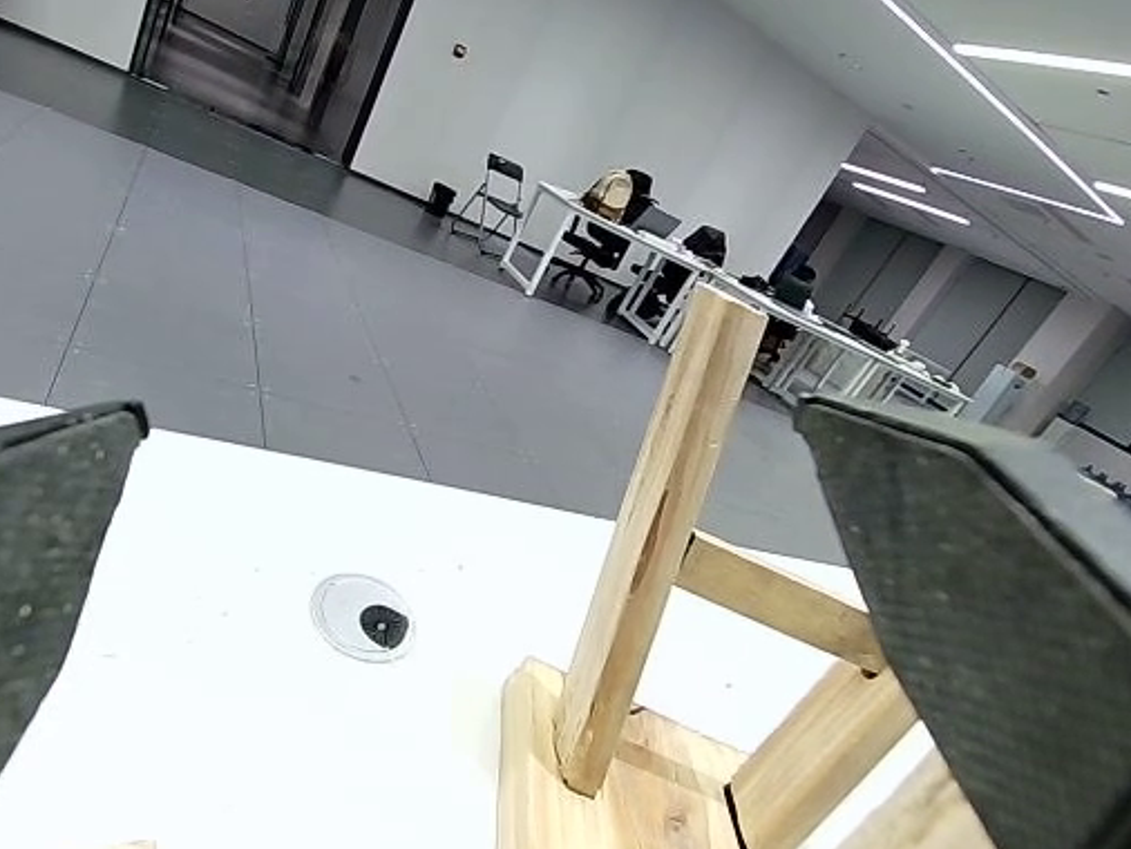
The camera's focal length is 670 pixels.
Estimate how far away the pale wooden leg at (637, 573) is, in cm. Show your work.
Actual size ~ 22.8 cm
Opposite edges: (565, 783), (733, 299)
Size in pixels = sqrt((733 - 565)**2 + (783 - 299)**2) = 512 px
Distance from the camera = focal length * actual size / size in pixels = 670 * 22.8 / 512 = 29.8 cm
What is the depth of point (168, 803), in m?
0.237
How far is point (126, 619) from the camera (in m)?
0.293
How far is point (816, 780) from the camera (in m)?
0.312
